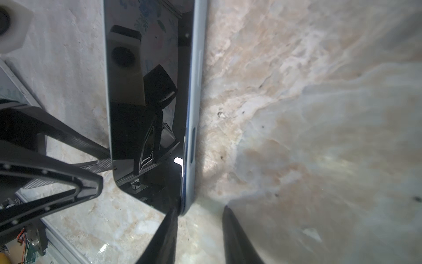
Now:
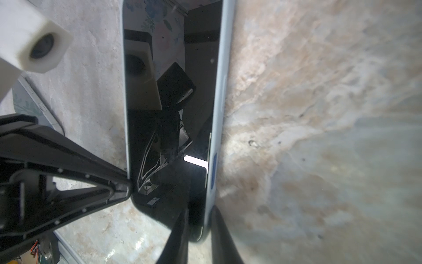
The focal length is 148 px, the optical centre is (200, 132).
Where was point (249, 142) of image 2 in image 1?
[218, 114]
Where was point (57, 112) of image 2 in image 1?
[39, 95]
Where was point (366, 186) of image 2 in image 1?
[311, 146]
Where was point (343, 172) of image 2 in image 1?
[293, 135]
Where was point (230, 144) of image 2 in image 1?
[202, 117]
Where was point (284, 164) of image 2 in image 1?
[247, 132]
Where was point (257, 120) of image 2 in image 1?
[225, 93]
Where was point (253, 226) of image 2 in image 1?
[223, 191]
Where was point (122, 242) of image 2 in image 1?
[108, 221]
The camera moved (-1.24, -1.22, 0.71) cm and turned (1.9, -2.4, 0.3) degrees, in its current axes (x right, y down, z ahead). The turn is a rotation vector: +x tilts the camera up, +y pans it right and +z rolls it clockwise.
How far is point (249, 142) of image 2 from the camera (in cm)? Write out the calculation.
Match in image 1: (218, 114)
Lens distortion: small
With the camera's turn undone = (218, 114) rotated by (-1.9, 2.4, -0.3) degrees = (224, 119)
Disparity in x = 224 - 249 = -25 px
Pixels from centre = 224 - 200 = 24 px
Depth = (focal length * move right - pixels from centre * move ahead) / disparity = (148 * (-1.24) - 24 * 0.71) / (-25) = (-183.52 - 17.04) / (-25) = -200.56 / (-25) = 8.0 cm
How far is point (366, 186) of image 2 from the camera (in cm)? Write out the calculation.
Match in image 1: (311, 146)
Lens distortion: small
With the camera's turn undone = (311, 146) rotated by (-1.9, 2.4, -0.3) degrees = (322, 151)
Disparity in x = 322 - 366 = -44 px
Pixels from centre = 322 - 200 = 122 px
Depth = (focal length * move right - pixels from centre * move ahead) / disparity = (148 * (-1.24) - 122 * 0.71) / (-44) = (-183.52 - 86.62) / (-44) = -270.14 / (-44) = 6.1 cm
